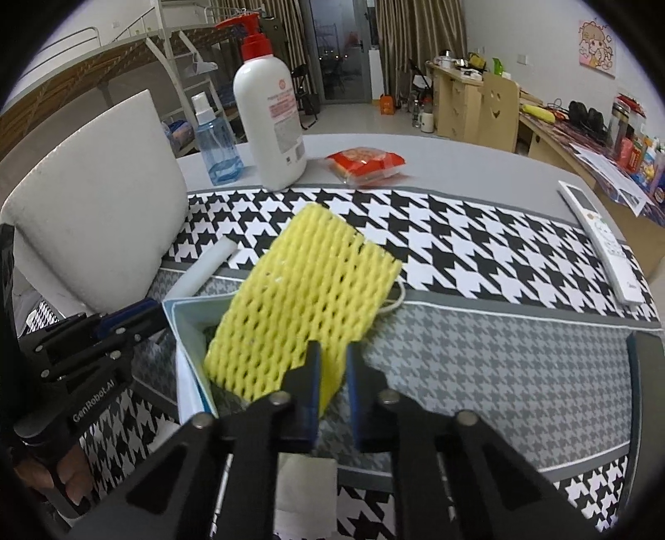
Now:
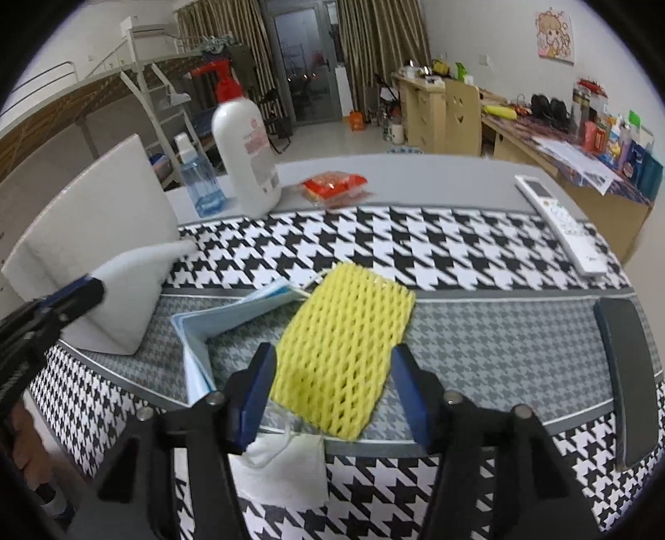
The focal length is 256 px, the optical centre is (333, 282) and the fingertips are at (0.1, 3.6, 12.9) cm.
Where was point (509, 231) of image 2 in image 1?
[553, 240]
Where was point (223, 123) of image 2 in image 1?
[247, 81]
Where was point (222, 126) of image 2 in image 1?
[246, 84]
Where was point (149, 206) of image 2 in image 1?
[155, 169]
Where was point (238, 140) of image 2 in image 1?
[262, 101]
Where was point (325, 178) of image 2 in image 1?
[358, 154]
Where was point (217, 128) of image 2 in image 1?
[239, 86]
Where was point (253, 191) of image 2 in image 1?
[274, 160]
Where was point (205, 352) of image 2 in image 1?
[200, 344]
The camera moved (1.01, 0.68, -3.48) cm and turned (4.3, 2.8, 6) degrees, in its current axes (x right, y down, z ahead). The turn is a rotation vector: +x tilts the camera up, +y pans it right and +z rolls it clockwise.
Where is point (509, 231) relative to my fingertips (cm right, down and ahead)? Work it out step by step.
In image 1: (553, 240)
Lens distortion: too large to triangulate
Estimated depth ≈ 22.5 cm
Right of the camera ≈ 19.2 cm
Down from the camera ≈ -5.6 cm
Offset = (right, down, depth) − fingertips = (19.2, -5.6, 22.5) − (0.1, 3.6, 12.9) = (19.1, -9.2, 9.6) cm
Is that point where the fingertips would close? no
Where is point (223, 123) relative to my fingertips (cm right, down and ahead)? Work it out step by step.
In image 1: (247, 81)
Lens distortion: too large to triangulate
Estimated depth ≈ 20.7 cm
Right of the camera ≈ -11.3 cm
Down from the camera ≈ -16.4 cm
Offset = (right, down, depth) − fingertips = (-11.3, -16.4, 20.7) − (0.1, 3.6, 12.9) = (-11.4, -20.0, 7.8) cm
Is that point where the fingertips would close? no
